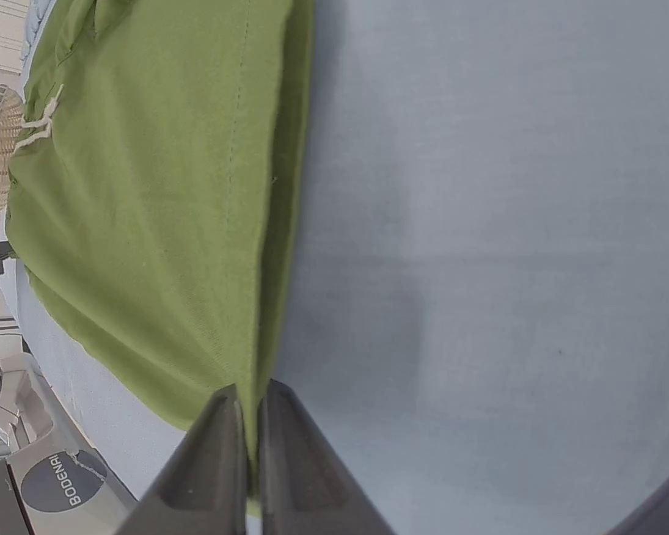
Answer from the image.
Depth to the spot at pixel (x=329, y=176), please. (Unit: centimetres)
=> The camera is 8.8cm from the spot at pixel (x=329, y=176).
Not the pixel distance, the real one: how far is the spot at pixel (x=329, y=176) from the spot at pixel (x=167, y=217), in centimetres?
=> Roughly 7.3cm.
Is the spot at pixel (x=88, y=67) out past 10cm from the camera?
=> yes
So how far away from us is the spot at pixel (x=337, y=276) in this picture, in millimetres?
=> It's about 89mm away.
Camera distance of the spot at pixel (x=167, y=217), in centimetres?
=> The depth is 11.6cm.
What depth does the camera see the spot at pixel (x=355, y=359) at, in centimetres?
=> Looks like 8.6cm.
